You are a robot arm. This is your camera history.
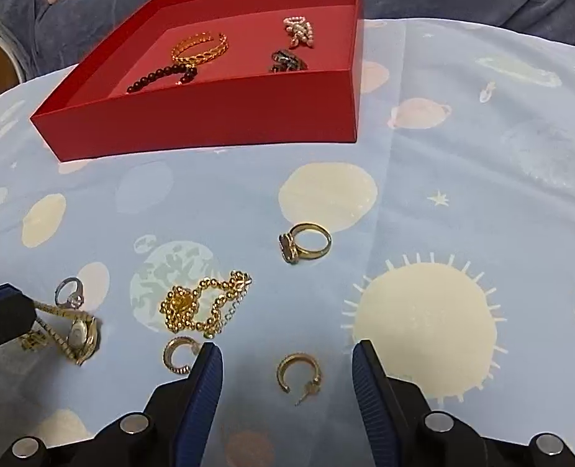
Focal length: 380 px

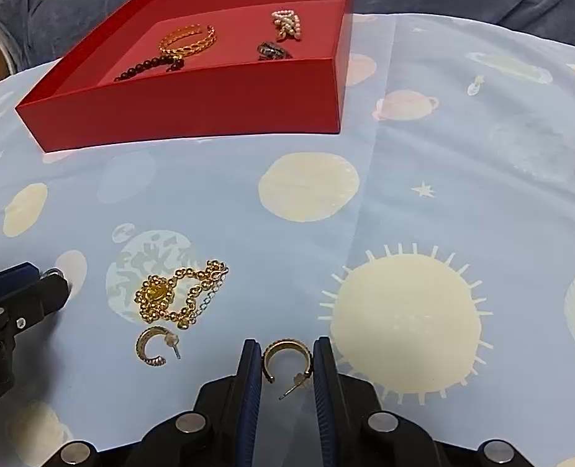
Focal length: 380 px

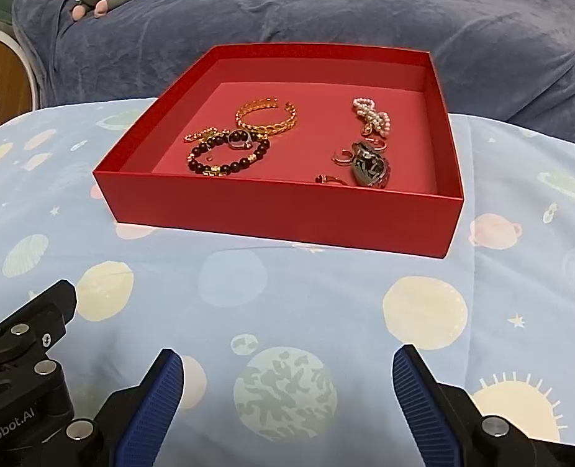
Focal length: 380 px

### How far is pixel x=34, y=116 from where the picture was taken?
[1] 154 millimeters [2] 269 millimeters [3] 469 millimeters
[3]

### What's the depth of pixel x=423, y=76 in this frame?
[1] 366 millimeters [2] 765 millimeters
[1]

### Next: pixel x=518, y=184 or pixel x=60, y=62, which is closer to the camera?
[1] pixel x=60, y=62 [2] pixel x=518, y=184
[2]

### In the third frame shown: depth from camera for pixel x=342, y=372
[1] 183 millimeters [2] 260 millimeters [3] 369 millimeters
[1]

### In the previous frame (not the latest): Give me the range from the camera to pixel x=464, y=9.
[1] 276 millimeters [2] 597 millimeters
[2]

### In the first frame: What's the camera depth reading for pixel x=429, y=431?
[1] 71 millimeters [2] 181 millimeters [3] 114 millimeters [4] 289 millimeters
[1]

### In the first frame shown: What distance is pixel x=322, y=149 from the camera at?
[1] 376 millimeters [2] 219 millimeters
[2]

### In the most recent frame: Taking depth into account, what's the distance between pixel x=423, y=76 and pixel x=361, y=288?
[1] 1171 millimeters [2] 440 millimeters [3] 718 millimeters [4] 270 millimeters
[4]

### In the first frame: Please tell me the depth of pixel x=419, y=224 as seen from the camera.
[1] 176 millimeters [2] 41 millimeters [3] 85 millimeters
[1]

